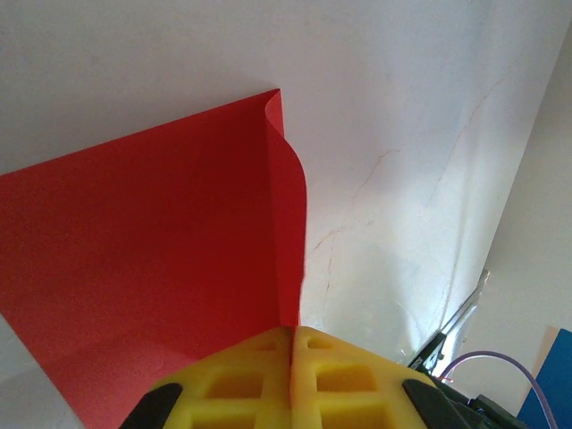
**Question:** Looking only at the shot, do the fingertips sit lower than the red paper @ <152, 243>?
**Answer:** yes

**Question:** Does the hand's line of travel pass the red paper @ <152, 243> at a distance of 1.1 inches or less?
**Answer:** no

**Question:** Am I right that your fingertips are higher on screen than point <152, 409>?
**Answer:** yes

